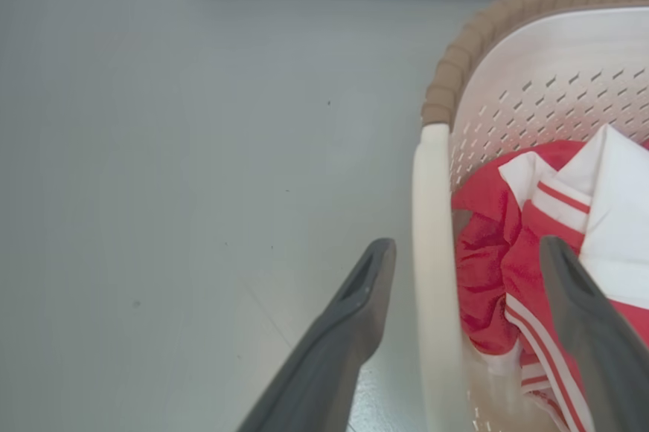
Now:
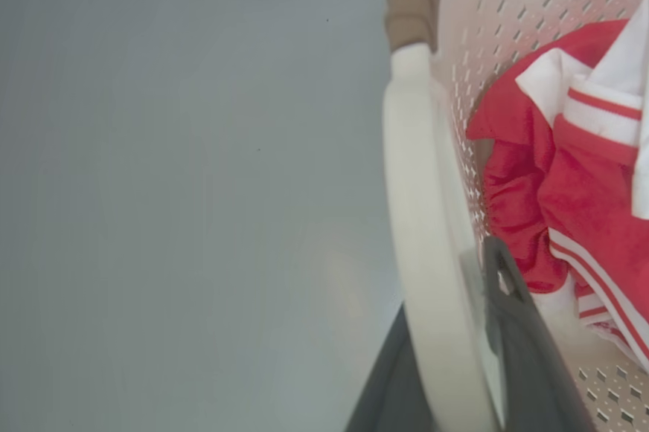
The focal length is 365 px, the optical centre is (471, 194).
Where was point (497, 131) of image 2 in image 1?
moved
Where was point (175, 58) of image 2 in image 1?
[64, 138]
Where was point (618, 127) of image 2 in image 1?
moved
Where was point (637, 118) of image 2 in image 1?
moved
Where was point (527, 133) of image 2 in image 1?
moved
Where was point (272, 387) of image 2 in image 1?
out of view
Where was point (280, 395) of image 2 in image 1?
out of view
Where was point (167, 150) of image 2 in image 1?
out of view
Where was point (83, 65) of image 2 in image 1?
out of view
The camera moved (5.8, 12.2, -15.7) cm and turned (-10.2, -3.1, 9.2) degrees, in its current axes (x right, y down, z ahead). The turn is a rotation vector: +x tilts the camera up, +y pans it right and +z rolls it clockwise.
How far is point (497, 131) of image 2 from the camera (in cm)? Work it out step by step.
Same point in image 1: it moved, so can't triangulate
Depth by eye ≈ 16.8 cm
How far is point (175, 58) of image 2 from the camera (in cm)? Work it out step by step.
Same point in image 1: (64, 138)
Lens distortion: too large to triangulate
Depth by eye ≈ 42.1 cm
